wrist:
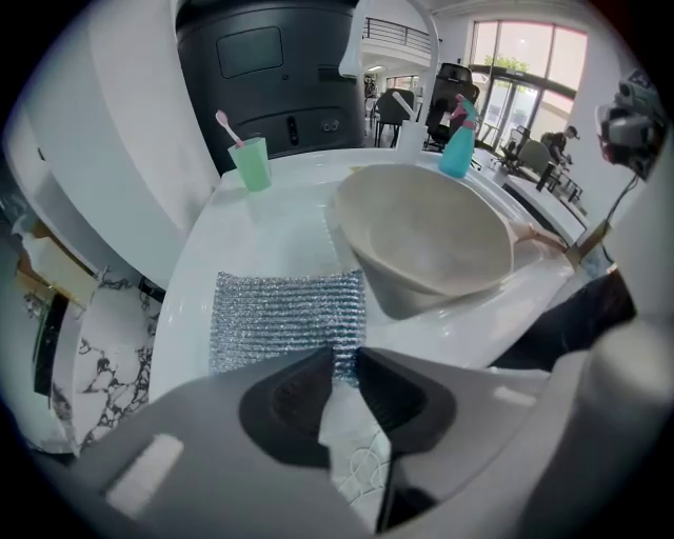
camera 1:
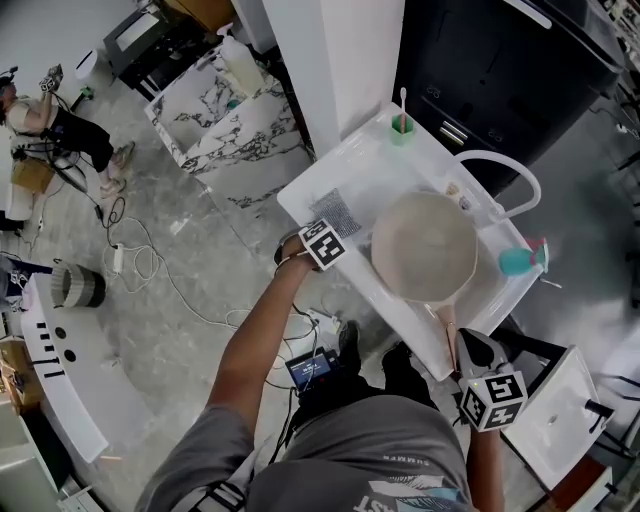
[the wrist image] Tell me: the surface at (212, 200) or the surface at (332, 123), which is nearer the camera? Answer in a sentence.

Weighing the surface at (212, 200) against the surface at (332, 123) for camera distance, the nearer is the surface at (212, 200).

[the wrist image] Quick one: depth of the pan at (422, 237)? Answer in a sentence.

The range from the camera to the pan at (422, 237) is 31.4 cm.

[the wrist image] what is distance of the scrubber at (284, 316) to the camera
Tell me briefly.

The depth of the scrubber at (284, 316) is 12.2 cm.

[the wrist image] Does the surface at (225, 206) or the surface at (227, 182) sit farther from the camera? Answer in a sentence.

Comparing the surface at (225, 206) with the surface at (227, 182), the object at greater depth is the surface at (227, 182).

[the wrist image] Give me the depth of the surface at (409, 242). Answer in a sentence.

Relative to the camera, the surface at (409, 242) sits at a depth of 30.7 cm.

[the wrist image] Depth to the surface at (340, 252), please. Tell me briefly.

The surface at (340, 252) is at a depth of 20.5 cm.

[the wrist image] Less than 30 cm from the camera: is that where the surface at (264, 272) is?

Yes.

